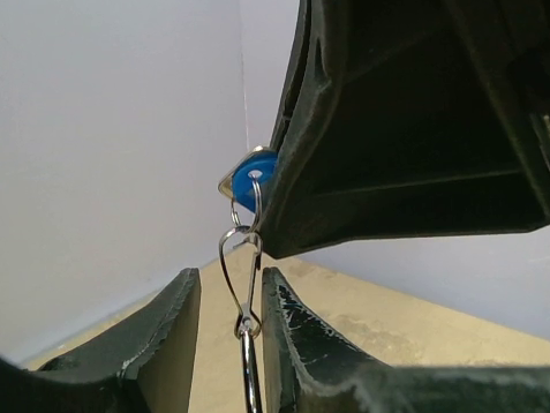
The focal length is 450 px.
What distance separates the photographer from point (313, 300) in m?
0.72

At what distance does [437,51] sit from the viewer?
8.2cm

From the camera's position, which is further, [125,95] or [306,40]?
[125,95]

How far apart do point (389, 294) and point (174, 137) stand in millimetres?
438

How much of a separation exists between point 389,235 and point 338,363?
57 mm

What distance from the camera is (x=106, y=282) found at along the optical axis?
27.95 inches

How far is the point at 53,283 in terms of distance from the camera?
0.64 metres

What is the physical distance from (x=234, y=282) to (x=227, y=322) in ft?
0.39

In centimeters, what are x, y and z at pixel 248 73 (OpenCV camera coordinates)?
(-5.1, -25.3, 84.9)

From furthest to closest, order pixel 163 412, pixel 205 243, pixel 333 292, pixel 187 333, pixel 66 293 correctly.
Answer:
pixel 205 243 → pixel 333 292 → pixel 66 293 → pixel 187 333 → pixel 163 412

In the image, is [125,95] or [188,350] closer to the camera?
[188,350]

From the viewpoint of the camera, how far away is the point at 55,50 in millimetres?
575

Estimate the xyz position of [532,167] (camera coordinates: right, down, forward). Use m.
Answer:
(0.050, -0.008, 0.090)

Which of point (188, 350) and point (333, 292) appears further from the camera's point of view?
point (333, 292)

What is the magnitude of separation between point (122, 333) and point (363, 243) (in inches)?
28.78

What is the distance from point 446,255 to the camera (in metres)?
0.70

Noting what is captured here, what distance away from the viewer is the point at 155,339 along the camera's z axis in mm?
85

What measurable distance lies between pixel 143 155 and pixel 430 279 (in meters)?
0.51

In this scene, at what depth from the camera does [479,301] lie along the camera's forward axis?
692mm

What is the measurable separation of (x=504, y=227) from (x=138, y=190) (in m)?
0.68

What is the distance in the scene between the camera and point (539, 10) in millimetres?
68

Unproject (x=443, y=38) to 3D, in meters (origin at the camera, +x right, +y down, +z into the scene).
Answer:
(0.029, -0.029, 0.079)

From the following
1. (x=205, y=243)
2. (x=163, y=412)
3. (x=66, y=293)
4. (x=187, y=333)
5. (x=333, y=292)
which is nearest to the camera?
(x=163, y=412)
